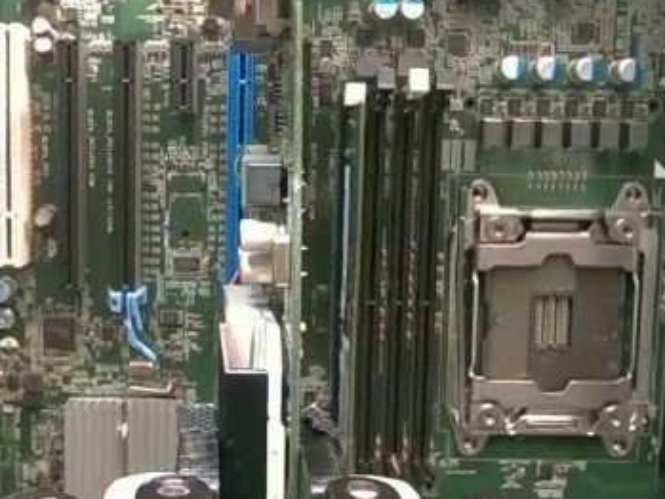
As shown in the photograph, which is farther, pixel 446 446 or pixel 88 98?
pixel 446 446

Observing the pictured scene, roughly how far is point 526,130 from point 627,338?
86 mm

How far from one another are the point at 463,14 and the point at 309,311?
121mm

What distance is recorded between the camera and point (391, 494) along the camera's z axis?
112 millimetres

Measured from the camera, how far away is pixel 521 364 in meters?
0.292

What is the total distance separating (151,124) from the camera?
0.266m

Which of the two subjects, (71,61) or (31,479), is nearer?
(71,61)

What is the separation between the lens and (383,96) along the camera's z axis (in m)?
0.263

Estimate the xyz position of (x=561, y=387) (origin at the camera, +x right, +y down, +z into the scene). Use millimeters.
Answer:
(83, 50, 296)

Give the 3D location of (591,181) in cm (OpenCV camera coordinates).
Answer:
(9.3, -2.5, 28.8)

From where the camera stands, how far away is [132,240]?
0.881 ft

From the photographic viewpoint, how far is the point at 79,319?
0.272 metres

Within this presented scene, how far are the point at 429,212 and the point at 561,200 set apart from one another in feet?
0.160

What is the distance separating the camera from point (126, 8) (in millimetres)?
259

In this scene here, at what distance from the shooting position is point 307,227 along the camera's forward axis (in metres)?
0.277

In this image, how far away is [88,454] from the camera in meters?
0.274

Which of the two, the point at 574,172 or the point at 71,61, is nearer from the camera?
the point at 71,61

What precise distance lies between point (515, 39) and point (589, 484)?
0.556ft

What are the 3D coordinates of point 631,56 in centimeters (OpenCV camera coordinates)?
(10.7, -7.0, 28.3)

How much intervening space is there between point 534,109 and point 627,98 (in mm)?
34

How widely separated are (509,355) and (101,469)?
0.515ft
